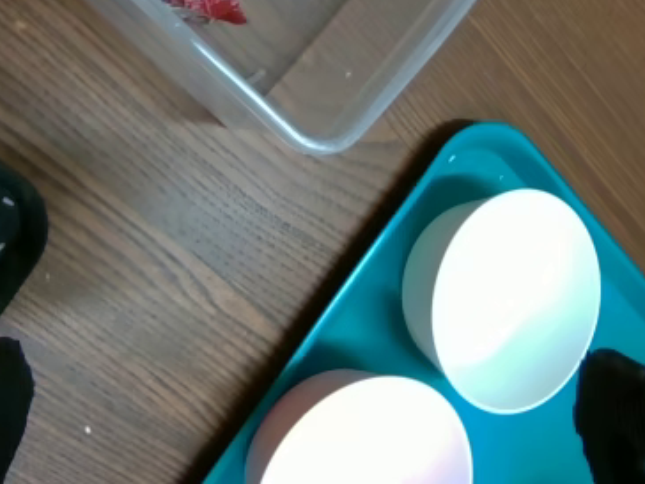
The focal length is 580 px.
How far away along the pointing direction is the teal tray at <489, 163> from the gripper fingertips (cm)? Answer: 24.6 cm
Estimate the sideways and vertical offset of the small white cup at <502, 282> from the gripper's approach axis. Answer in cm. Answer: right by 11.8 cm / down by 14.1 cm
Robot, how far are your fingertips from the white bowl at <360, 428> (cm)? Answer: 20.6 cm
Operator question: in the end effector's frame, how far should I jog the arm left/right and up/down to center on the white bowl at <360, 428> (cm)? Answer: right by 2.7 cm / down by 16.3 cm
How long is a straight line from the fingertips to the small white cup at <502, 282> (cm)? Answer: 27.7 cm
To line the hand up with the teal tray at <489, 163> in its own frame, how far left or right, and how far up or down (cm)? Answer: right by 11.3 cm / down by 8.1 cm
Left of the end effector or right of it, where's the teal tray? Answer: right
